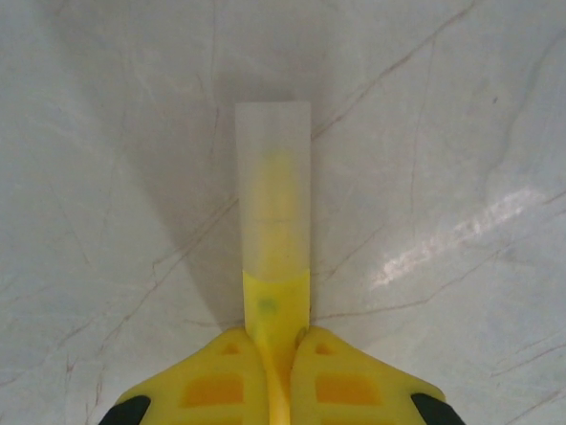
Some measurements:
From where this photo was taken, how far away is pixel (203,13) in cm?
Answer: Roughly 7.5cm from the viewpoint.
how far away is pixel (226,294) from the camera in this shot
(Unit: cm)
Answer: Somewhere near 9.3cm.
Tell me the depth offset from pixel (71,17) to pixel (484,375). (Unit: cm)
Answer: Close to 2.9cm.
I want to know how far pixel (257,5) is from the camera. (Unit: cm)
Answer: That's 7.5cm.
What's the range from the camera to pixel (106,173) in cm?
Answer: About 8.3cm from the camera.
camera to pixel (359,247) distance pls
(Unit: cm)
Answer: 9.1cm.
